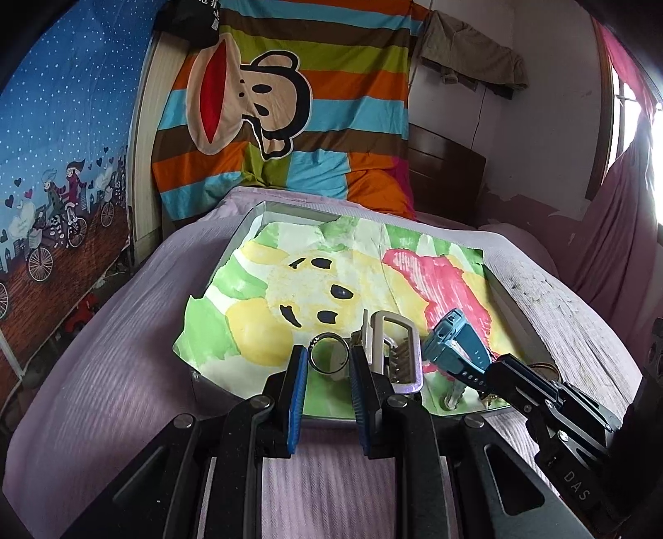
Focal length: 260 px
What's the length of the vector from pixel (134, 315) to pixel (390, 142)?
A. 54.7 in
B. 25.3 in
A. 54.7 in
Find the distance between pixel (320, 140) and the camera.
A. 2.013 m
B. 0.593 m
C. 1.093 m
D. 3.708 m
C. 1.093 m
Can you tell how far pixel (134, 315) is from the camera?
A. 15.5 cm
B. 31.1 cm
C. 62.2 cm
A. 15.5 cm
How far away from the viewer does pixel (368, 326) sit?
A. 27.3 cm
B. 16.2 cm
B. 16.2 cm
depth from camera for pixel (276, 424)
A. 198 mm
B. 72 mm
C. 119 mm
B. 72 mm
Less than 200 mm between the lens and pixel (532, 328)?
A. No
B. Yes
A. No
